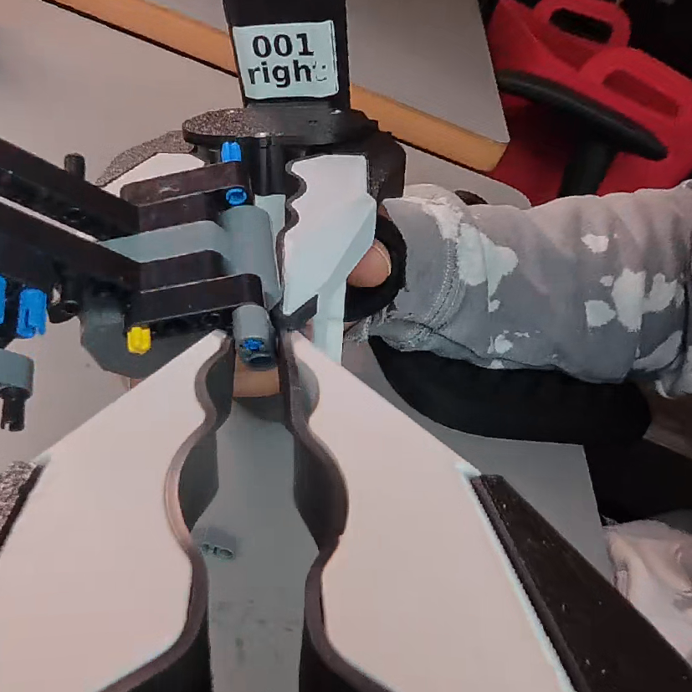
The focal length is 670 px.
the depth at the black chair located at (x=575, y=118)? (Unit: mm) Roughly is fine.
=> Estimated at 944 mm.
Depth to point (x=507, y=340), please. (Unit: mm) Roughly is fine.
=> Roughly 381 mm.
What distance separates point (x=233, y=267) from the camera? (Unit: mm) Roughly is fine.
=> Approximately 150 mm.
